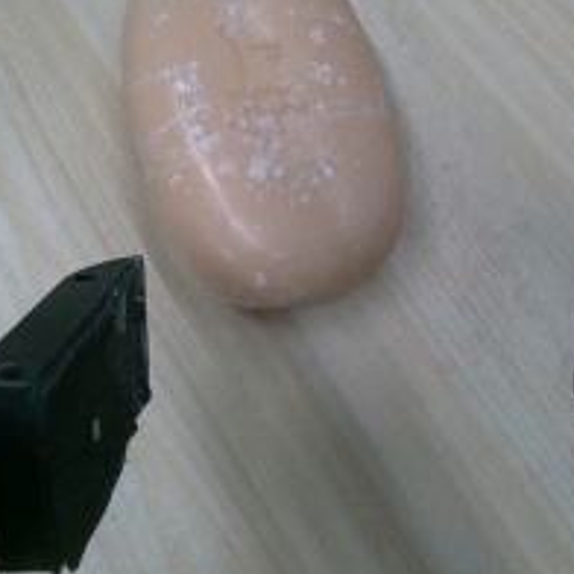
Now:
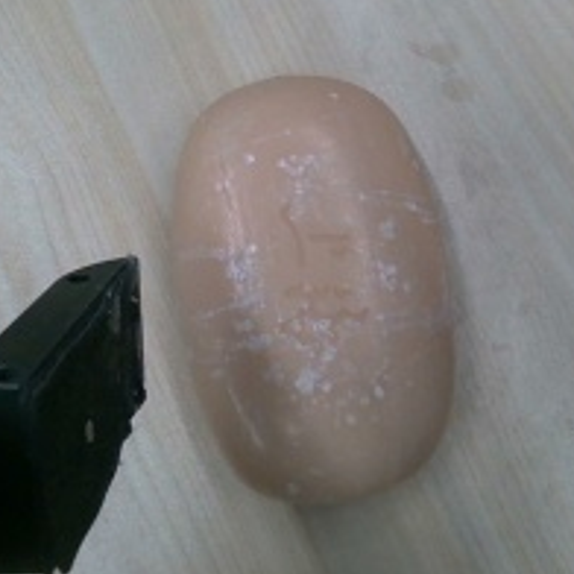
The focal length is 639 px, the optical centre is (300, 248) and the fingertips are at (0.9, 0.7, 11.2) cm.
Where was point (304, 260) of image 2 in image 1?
[244, 67]
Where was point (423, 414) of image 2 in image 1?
[375, 192]
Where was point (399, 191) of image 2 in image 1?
[325, 6]
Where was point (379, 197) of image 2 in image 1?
[306, 10]
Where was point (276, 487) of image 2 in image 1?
[245, 281]
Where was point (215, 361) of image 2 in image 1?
[171, 169]
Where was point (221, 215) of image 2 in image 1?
[163, 42]
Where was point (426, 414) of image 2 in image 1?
[378, 192]
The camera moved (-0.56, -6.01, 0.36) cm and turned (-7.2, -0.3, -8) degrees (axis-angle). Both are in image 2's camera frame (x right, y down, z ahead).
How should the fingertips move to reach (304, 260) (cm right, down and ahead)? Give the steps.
Same point in image 1: (244, 67)
Lens distortion: small
Corrected for the turn = (244, 67) rotated by (7.2, 0.3, 8) degrees = (278, -29)
Disparity in y = -29 - 260 = -289 px
Pixels from centre = -29 - 248 = -277 px
Depth = (focal length * move down - pixels from centre * move ahead) / disparity = (639 * (-6.01) - (-277) * 0.36) / (-289) = (-3840.39 - (-99.72)) / (-289) = -3740.67 / (-289) = 12.9 cm
Right of the camera = (x - centre x) * depth / focal length = (304 - 300) * 12.9 / 639 = 0.1 cm
Down from the camera = (y - centre y) * depth / focal length = (260 - 248) * 12.9 / 639 = 0.2 cm
Offset = (right, down, depth) - fingertips = (0.1, 0.2, 12.9) - (0.9, 0.7, 11.2) = (-0.8, -0.5, 1.7) cm
If I closed now, would that point be between the fingertips? no
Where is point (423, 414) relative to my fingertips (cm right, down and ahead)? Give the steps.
Same point in image 1: (375, 192)
Lens distortion: small
Corrected for the turn = (375, 192) rotated by (7.2, 0.3, 8) degrees = (393, 121)
Disparity in y = 121 - 414 = -293 px
Pixels from centre = 121 - 248 = -127 px
Depth = (focal length * move down - pixels from centre * move ahead) / disparity = (639 * (-6.01) - (-127) * 0.36) / (-293) = (-3840.39 - (-45.72)) / (-293) = -3794.67 / (-293) = 13.0 cm
Right of the camera = (x - centre x) * depth / focal length = (423 - 300) * 13.0 / 639 = 2.5 cm
Down from the camera = (y - centre y) * depth / focal length = (414 - 248) * 13.0 / 639 = 3.4 cm
Offset = (right, down, depth) - fingertips = (2.5, 3.4, 13.0) - (0.9, 0.7, 11.2) = (1.6, 2.7, 1.8) cm
If I closed now, would that point be between the fingertips? no
